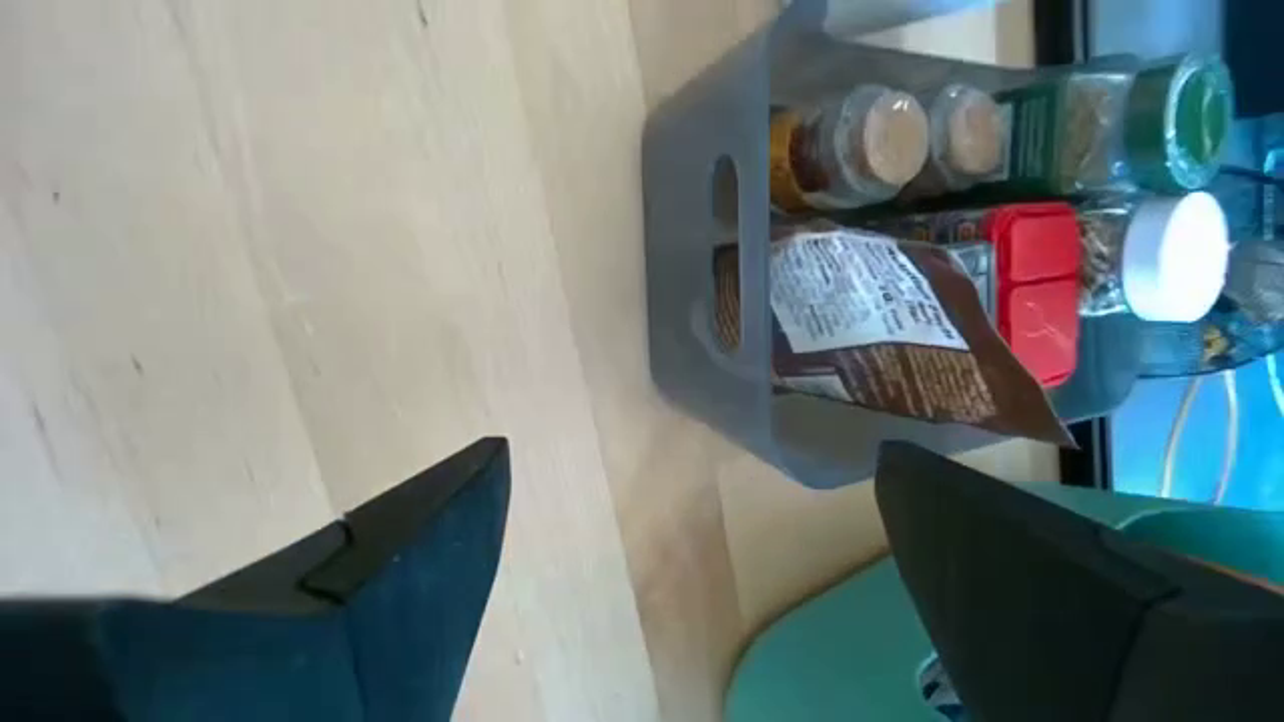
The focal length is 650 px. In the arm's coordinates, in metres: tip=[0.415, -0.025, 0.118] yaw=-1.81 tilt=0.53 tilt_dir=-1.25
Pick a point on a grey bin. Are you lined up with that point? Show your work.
Grey bin: at (707, 301)
Spot straight below the gripper: (501, 378)
Gap right in the picture ≈ 0.052 m
Gap up in the picture ≈ 0.027 m
Picture right, in the arm's axes = (cos(yaw), sin(yaw)) = (cos(-1.81), sin(-1.81)) = (-0.237, -0.972)
Picture up, in the arm's axes = (-sin(yaw), cos(yaw)) = (0.972, -0.237)
Move = gap right × picture right + gap up × picture up = 0.052 × (-0.237, -0.972) + 0.027 × (0.972, -0.237) = (0.014, -0.057) m
New position = tip + move = (0.415, -0.025) + (0.014, -0.057) = (0.429, -0.082) m
Length of the move = √(0.014² + (-0.057)²) = 0.059 m
Lined up (within 0.02 m)? 0.059 ≥ 0.02, so no
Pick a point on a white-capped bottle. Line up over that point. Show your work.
White-capped bottle: at (1176, 245)
Spot straight below the gripper: (501, 378)
Gap right in the picture ≈ 0.200 m
Gap up in the picture ≈ 0.047 m
Picture right, in the arm's axes = (cos(yaw), sin(yaw)) = (cos(-1.81), sin(-1.81)) = (-0.237, -0.972)
Picture up, in the arm's axes = (-sin(yaw), cos(yaw)) = (0.972, -0.237)
Move = gap right × picture right + gap up × picture up = 0.200 × (-0.237, -0.972) + 0.047 × (0.972, -0.237) = (-0.002, -0.206) m
New position = tip + move = (0.415, -0.025) + (-0.002, -0.206) = (0.413, -0.231) m
Length of the move = √((-0.002)² + (-0.206)²) = 0.206 m
Lined up already (within 0.02 m)? 0.206 ≥ 0.02, so no
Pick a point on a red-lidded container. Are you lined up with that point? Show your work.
Red-lidded container: at (1034, 271)
Spot straight below the gripper: (501, 378)
Gap right in the picture ≈ 0.161 m
Gap up in the picture ≈ 0.038 m
Picture right, in the arm's axes = (cos(yaw), sin(yaw)) = (cos(-1.81), sin(-1.81)) = (-0.237, -0.972)
Picture up, in the arm's axes = (-sin(yaw), cos(yaw)) = (0.972, -0.237)
Move = gap right × picture right + gap up × picture up = 0.161 × (-0.237, -0.972) + 0.038 × (0.972, -0.237) = (-0.001, -0.165) m
New position = tip + move = (0.415, -0.025) + (-0.001, -0.165) = (0.414, -0.190) m
Length of the move = √((-0.001)² + (-0.165)²) = 0.165 m
Lined up (within 0.02 m)? 0.165 ≥ 0.02, so no
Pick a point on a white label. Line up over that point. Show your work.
White label: at (881, 329)
Spot straight below the gripper: (501, 378)
Gap right in the picture ≈ 0.092 m
Gap up in the picture ≈ 0.019 m
Picture right, in the arm's axes = (cos(yaw), sin(yaw)) = (cos(-1.81), sin(-1.81)) = (-0.237, -0.972)
Picture up, in the arm's axes = (-sin(yaw), cos(yaw)) = (0.972, -0.237)
Move = gap right × picture right + gap up × picture up = 0.092 × (-0.237, -0.972) + 0.019 × (0.972, -0.237) = (-0.003, -0.094) m
New position = tip + move = (0.415, -0.025) + (-0.003, -0.094) = (0.412, -0.119) m
Length of the move = √((-0.003)² + (-0.094)²) = 0.094 m
Lined up already (within 0.02 m)? 0.094 ≥ 0.02, so no
